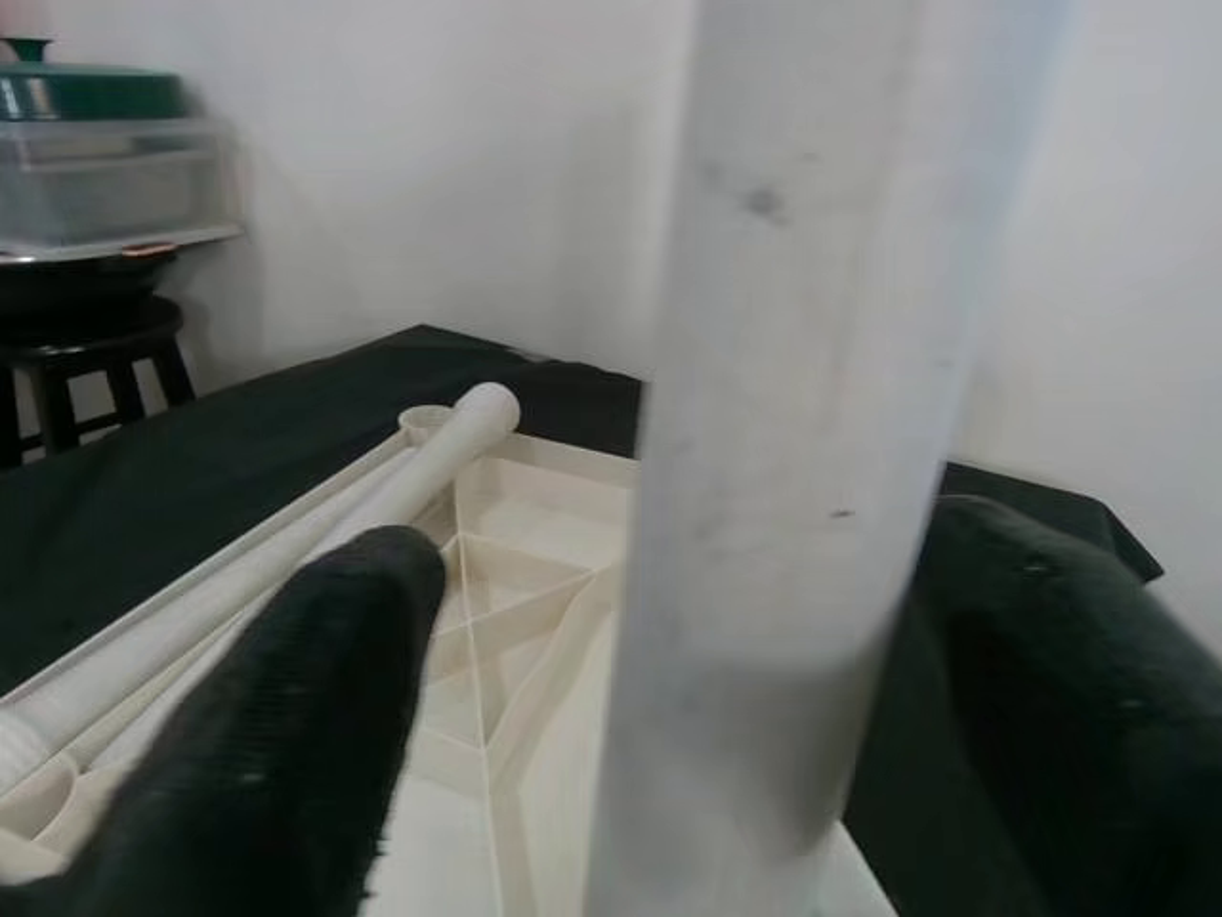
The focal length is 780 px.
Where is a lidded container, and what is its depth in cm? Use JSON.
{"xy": [94, 153], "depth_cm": 81.6}
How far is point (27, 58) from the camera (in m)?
0.845
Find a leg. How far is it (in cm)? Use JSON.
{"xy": [802, 478], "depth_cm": 7.1}
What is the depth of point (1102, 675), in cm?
6.5
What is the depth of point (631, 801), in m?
0.089
